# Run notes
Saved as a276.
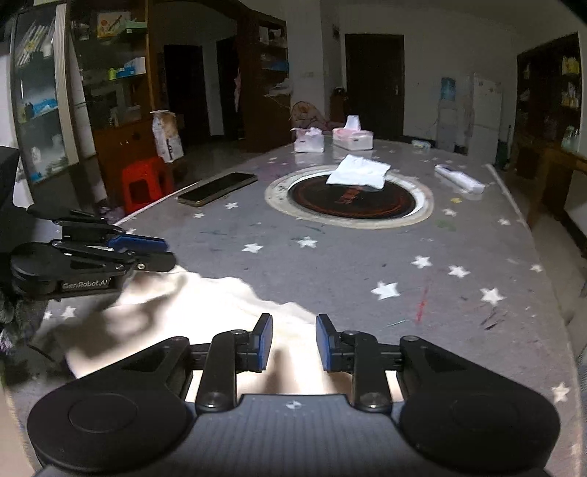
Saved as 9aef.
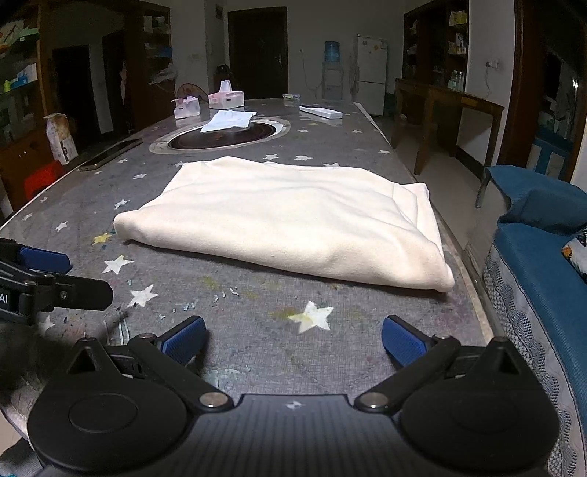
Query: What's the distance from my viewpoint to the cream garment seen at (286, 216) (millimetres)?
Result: 205 mm
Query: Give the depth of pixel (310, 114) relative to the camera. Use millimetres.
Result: 669 mm
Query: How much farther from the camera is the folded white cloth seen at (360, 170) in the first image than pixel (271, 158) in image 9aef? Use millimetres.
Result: 192 mm
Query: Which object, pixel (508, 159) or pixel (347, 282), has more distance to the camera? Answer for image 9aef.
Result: pixel (508, 159)
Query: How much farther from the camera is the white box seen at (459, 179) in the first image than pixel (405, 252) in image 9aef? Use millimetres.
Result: 351 mm
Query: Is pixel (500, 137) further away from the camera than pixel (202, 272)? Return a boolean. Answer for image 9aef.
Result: true
